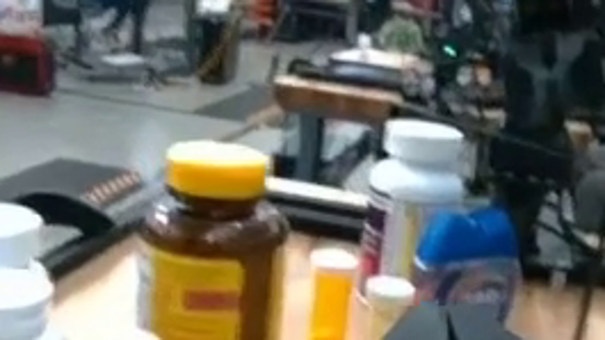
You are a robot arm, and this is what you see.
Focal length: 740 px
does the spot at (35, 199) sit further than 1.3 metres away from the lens No.
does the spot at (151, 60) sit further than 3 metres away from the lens Yes.
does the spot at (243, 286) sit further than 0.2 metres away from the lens Yes.
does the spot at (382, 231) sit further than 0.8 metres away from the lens No.
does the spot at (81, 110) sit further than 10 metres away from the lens No.
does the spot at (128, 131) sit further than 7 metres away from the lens No.
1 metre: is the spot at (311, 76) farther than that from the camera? Yes.
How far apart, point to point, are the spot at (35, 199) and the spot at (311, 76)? 1.28 metres.
